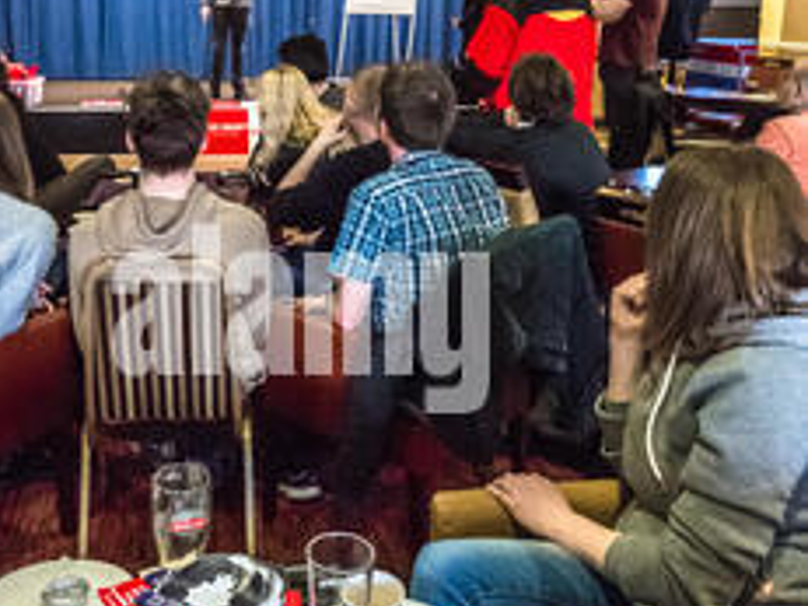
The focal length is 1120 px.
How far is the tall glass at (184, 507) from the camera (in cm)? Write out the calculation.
Endpoints: (180, 461), (180, 563)
Actual span: about 14.5 cm
Apparent span = 563 - 461 = 102 px
Distance = focal length * actual span / apparent span = 1120 * 14.5 / 102 = 159.2 cm
